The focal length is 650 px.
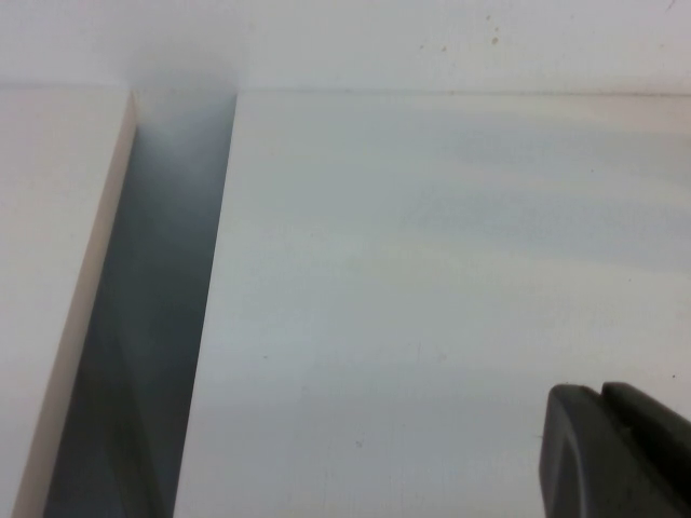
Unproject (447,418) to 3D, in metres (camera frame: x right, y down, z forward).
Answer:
(0.052, 0.073, 0.317)

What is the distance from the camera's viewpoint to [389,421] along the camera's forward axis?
1.035 feet

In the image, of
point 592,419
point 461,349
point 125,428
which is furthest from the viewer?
point 125,428

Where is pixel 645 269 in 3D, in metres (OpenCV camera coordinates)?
(0.184, 0.001, 0.397)

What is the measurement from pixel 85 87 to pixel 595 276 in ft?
1.460

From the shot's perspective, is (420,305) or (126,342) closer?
(420,305)

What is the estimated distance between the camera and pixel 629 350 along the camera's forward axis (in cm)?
34.7

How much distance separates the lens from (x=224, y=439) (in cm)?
30.5

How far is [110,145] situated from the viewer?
1.658 feet

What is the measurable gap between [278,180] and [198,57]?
15.9 cm

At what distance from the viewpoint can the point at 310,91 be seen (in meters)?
0.572

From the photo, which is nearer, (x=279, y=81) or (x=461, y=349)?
(x=461, y=349)

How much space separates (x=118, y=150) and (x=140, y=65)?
93mm

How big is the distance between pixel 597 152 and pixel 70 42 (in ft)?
1.420

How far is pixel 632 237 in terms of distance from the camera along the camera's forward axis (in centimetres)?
42.1

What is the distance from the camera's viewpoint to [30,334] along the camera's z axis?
35.3cm

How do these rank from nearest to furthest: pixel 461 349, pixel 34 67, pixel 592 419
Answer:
pixel 592 419 → pixel 461 349 → pixel 34 67

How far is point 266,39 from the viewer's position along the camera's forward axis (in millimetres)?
541

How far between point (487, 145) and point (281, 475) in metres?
0.320

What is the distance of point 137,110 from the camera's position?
1.913ft

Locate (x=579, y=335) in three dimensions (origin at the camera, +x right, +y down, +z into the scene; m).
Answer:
(0.129, 0.037, 0.356)

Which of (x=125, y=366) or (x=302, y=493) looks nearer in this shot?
(x=302, y=493)

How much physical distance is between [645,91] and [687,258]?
22.8cm
